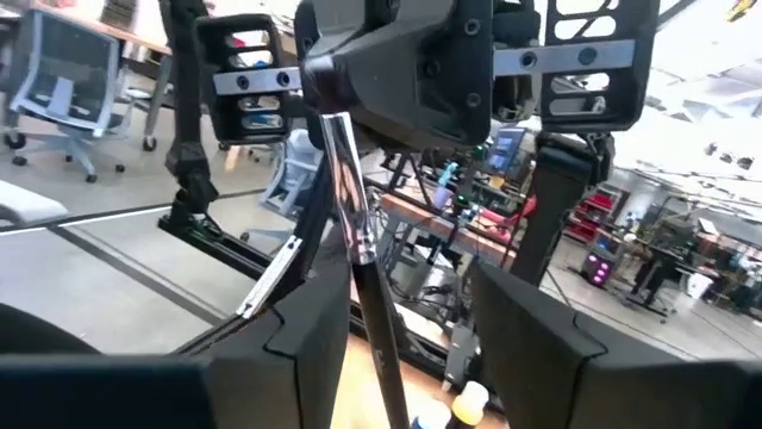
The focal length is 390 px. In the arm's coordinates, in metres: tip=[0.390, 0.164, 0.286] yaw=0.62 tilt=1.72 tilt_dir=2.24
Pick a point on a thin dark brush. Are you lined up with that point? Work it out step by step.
Thin dark brush: pixel (358, 255)
Spot straight below the gripper: (392, 332)
Offset right in the image ≈ -0.018 m
Offset up in the image ≈ -0.006 m (measured parallel to the ground, though from here the point appears above the landing spot)
Image right, in the arm's axes = (cos(yaw), sin(yaw)) = (cos(0.62), sin(0.62)) = (0.814, 0.581)
Image up, in the arm's axes = (-sin(yaw), cos(yaw)) = (-0.581, 0.814)
Move = offset right × image right + offset up × image up = -0.018 × (0.814, 0.581) + (-0.006) × (-0.581, 0.814) = (-0.011, -0.015) m
Target = tip + move = (0.390, 0.164) + (-0.011, -0.015) = (0.379, 0.149) m
Distance to move = √((-0.011)² + (-0.015)²) = 0.019 m
Lined up (within 0.02 m)? 0.019 < 0.02, so yes
